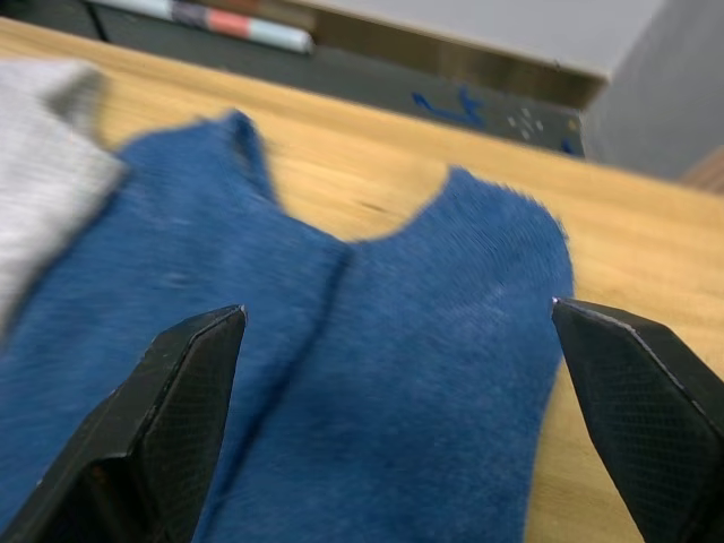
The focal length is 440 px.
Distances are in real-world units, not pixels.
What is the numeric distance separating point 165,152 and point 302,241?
0.212 ft

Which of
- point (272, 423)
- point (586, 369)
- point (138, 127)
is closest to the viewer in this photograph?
point (586, 369)

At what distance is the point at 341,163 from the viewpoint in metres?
0.168

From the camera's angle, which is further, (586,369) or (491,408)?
(491,408)

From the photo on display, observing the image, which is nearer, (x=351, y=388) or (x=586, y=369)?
(x=586, y=369)

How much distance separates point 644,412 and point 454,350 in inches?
2.65

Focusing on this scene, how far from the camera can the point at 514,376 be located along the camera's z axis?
0.442 feet

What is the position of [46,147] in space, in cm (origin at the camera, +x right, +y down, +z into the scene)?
(-11.8, -4.5, 16.3)

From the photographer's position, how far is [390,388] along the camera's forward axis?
0.132 metres

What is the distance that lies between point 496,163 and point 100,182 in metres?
0.147

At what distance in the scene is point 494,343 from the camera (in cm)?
13.9

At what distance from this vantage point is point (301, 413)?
129 mm

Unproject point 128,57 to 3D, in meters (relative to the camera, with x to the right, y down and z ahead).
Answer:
(-0.103, -0.093, 0.193)

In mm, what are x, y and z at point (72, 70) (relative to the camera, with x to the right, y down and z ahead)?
(-119, -81, 180)

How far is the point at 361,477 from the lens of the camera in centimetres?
12.2

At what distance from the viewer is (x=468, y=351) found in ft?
0.451

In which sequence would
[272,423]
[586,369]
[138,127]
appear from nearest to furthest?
1. [586,369]
2. [272,423]
3. [138,127]

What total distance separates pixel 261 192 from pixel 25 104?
0.338ft

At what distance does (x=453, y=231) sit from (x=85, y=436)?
4.80 inches

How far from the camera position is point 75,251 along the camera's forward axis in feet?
0.485

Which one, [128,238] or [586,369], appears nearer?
[586,369]

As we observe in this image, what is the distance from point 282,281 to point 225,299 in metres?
0.018

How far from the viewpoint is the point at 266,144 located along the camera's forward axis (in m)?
0.173
